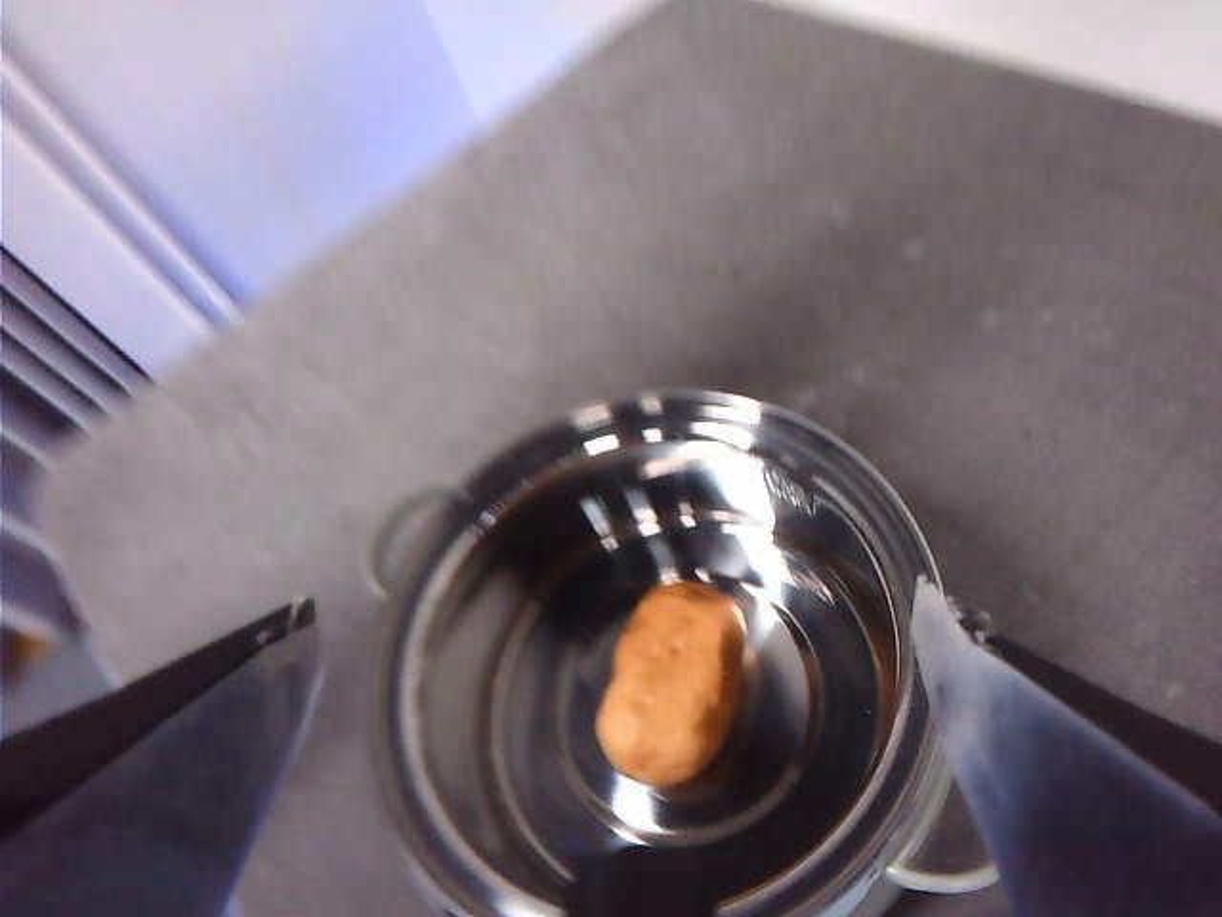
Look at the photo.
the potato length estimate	9 cm.
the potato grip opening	6 cm.
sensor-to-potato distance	36 cm.
